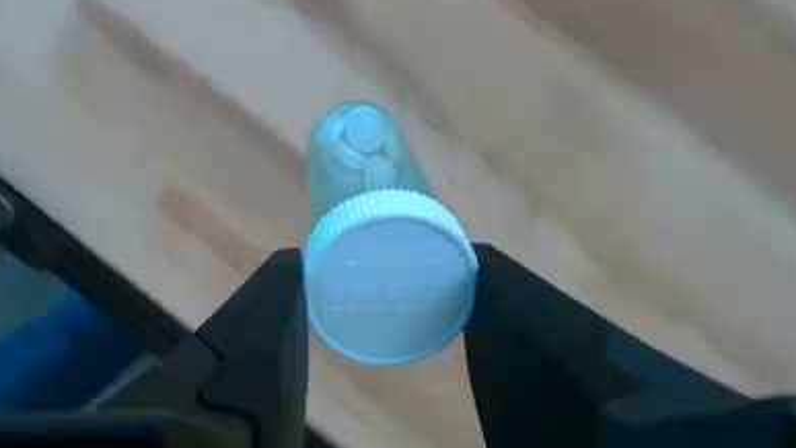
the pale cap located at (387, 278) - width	2.4 cm.
